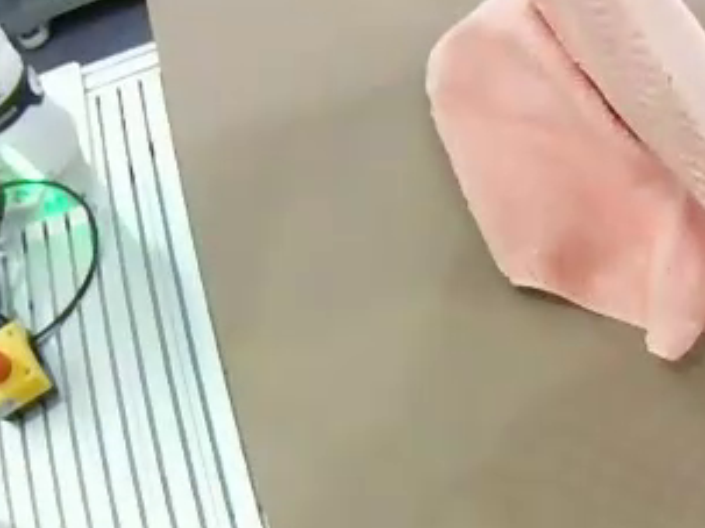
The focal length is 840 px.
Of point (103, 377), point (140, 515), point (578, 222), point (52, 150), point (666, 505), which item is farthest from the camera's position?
point (52, 150)

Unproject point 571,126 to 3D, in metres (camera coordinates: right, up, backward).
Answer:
(0.209, 0.135, -0.789)

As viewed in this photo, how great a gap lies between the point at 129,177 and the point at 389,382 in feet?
1.584

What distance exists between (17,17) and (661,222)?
2029 mm

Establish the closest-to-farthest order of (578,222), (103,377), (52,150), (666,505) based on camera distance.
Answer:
(666,505) → (578,222) → (103,377) → (52,150)

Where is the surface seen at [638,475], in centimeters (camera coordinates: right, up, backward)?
(22.9, -16.7, -63.1)

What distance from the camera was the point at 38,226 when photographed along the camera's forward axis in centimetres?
99.2

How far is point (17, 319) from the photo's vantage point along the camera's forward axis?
94.7cm

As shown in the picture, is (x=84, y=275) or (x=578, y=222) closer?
(x=578, y=222)

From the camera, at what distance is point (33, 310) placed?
3.103 ft

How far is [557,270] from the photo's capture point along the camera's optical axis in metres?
0.713

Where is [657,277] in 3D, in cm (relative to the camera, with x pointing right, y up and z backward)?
(25.8, -0.8, -68.4)

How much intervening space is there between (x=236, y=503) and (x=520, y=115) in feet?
1.550

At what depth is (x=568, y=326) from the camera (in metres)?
0.698

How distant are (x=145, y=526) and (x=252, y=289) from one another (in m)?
0.276

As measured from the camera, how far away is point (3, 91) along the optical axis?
88.6 cm

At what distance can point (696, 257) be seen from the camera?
67.7cm

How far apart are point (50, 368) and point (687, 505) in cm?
68.3

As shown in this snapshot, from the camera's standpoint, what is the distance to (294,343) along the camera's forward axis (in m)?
0.725

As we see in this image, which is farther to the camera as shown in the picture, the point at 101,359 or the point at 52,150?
the point at 52,150

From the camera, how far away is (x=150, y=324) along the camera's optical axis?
0.913m

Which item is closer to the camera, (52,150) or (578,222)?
(578,222)

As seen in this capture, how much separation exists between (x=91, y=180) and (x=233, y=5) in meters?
0.279
